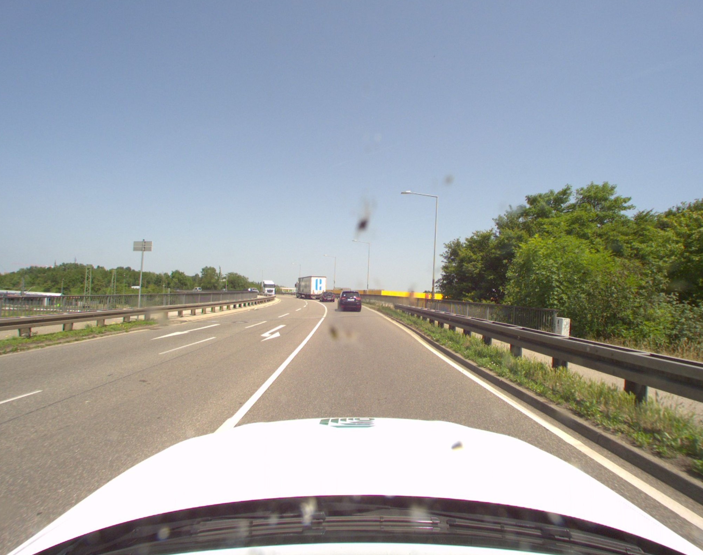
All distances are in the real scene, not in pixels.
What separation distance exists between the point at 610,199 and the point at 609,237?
6003mm

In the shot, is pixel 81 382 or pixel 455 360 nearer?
pixel 81 382

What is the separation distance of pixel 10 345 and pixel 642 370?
502 inches

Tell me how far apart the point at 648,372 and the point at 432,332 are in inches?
288

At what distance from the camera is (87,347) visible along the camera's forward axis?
904 cm

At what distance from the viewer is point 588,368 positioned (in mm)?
4284

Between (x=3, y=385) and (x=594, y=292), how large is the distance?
13515 millimetres

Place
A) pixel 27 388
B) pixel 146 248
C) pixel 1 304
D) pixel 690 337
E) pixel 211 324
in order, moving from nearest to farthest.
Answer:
pixel 27 388, pixel 690 337, pixel 1 304, pixel 146 248, pixel 211 324

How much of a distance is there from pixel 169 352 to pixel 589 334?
35.8 ft

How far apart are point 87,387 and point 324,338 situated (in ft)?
21.6

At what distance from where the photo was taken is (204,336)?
1138 cm

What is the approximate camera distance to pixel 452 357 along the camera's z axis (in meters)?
7.63

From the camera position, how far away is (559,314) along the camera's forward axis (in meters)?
10.8

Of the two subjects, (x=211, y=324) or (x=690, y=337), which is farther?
(x=211, y=324)

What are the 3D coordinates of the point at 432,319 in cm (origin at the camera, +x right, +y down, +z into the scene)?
(279, 146, 1181)

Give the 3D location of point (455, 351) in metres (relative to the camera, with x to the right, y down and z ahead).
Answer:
(2.37, 1.68, 7.72)

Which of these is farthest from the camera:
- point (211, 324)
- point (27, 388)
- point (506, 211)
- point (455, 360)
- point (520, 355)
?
point (506, 211)

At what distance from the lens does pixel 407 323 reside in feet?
48.2

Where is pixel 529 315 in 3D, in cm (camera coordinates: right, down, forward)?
(592, 129, 1145)

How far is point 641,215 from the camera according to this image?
22074 millimetres

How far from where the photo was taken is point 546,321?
10351mm

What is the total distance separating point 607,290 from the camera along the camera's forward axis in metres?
9.18
